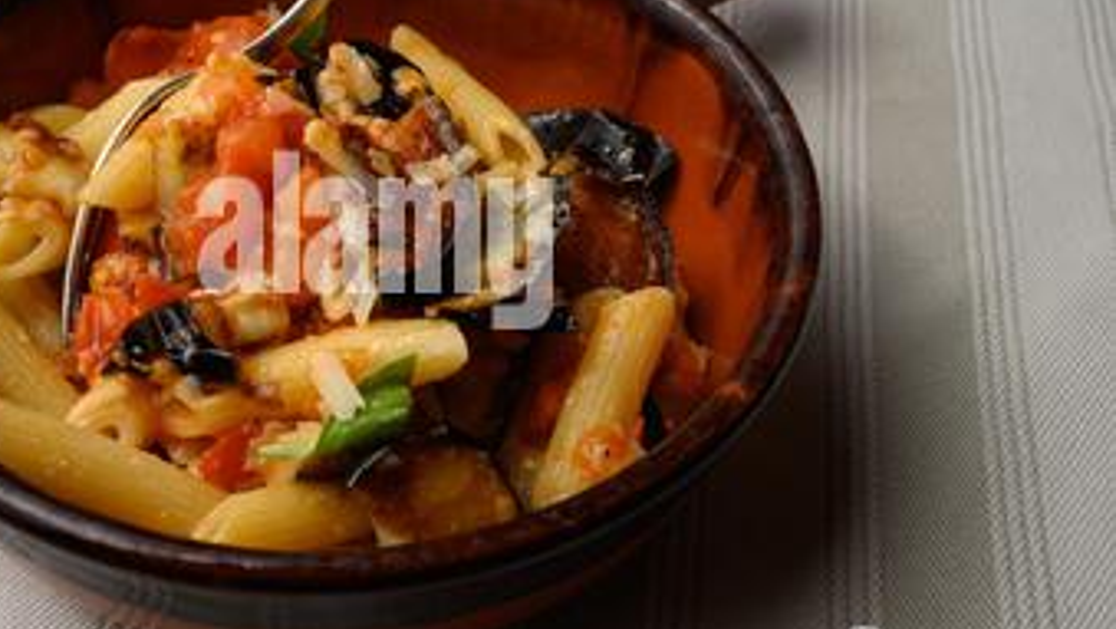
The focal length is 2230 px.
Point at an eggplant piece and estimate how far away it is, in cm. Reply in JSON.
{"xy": [610, 199], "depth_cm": 40.6}
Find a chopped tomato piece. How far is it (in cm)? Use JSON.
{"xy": [176, 47], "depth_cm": 42.8}
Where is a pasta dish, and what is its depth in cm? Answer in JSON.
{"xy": [307, 291], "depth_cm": 38.0}
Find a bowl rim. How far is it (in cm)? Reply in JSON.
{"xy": [370, 561], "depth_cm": 32.2}
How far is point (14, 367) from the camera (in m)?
0.386
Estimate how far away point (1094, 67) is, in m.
0.487
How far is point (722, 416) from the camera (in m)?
0.338
